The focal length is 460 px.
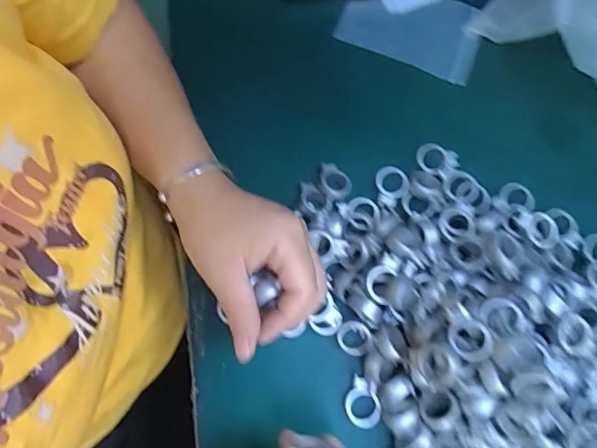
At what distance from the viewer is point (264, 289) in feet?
0.915

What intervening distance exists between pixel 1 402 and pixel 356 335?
0.234 metres

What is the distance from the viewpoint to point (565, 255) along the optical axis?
36.7cm

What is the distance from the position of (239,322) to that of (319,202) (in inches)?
5.71

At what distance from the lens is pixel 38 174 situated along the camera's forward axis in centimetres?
23.0

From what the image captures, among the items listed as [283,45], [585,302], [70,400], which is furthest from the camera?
[283,45]

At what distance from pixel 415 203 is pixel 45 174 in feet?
0.880

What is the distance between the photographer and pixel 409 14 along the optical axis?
0.431 m

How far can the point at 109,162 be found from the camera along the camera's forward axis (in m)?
0.276

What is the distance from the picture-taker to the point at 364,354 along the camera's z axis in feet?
1.139

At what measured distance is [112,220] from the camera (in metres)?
0.277

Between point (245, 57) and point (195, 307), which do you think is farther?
point (245, 57)

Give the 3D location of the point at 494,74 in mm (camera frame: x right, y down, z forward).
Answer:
(175, -133, 408)

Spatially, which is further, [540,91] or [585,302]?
[540,91]

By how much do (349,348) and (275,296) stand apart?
0.102 metres

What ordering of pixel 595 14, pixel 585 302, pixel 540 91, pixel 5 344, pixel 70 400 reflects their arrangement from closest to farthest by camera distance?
pixel 5 344 < pixel 70 400 < pixel 595 14 < pixel 585 302 < pixel 540 91

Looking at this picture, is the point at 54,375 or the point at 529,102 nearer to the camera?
the point at 54,375

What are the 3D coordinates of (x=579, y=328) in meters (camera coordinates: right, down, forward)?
(0.198, 0.074, 0.322)

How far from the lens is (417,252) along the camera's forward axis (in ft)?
1.112

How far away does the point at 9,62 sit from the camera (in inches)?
7.94

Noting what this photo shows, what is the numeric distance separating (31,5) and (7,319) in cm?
16.2

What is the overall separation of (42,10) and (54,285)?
149mm

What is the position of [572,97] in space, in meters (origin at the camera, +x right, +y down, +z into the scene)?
(0.239, -0.110, 0.400)
